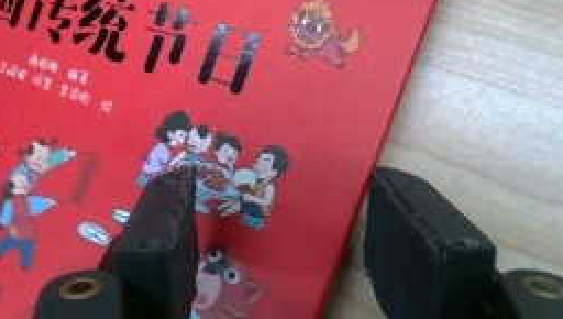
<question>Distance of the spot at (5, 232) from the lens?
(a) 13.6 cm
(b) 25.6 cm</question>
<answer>(a) 13.6 cm</answer>
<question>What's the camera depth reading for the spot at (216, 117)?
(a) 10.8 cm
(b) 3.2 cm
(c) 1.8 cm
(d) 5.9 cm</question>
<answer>(a) 10.8 cm</answer>
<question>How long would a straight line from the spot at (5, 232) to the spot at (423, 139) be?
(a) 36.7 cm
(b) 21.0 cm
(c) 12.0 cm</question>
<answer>(c) 12.0 cm</answer>
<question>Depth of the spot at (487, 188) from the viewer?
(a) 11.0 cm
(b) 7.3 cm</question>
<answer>(a) 11.0 cm</answer>
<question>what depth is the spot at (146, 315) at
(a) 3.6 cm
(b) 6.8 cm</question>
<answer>(b) 6.8 cm</answer>
